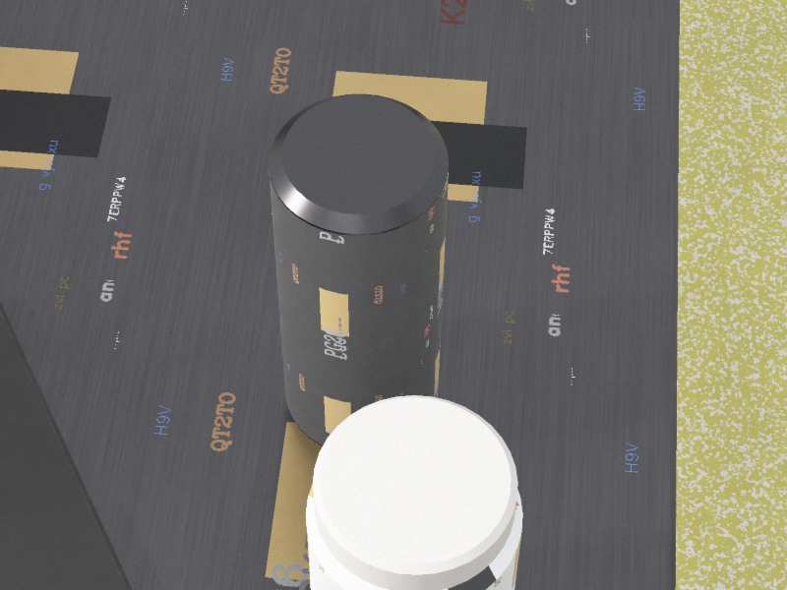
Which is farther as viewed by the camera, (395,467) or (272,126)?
(272,126)

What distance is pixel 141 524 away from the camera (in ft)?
2.14

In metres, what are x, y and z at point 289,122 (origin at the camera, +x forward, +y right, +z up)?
(0.580, -0.031, 0.051)

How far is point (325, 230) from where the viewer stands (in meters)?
0.56

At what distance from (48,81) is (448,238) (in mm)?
173

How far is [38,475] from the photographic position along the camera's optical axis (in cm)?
65.2

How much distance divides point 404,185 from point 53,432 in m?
0.17

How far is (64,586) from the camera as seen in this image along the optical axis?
0.63 m

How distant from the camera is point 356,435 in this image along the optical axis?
54.4 cm

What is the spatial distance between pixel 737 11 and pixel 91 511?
117.5 cm

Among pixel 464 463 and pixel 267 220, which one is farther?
pixel 267 220

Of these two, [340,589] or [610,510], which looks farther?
[610,510]

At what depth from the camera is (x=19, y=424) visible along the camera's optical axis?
663 millimetres

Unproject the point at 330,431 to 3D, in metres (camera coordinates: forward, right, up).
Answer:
(0.653, -0.021, -0.046)

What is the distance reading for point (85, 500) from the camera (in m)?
0.65

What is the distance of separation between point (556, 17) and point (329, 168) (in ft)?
0.80

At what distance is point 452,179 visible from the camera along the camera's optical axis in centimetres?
73.6

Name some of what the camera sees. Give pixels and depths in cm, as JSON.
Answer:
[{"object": "can", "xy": [358, 256], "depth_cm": 56.7}]
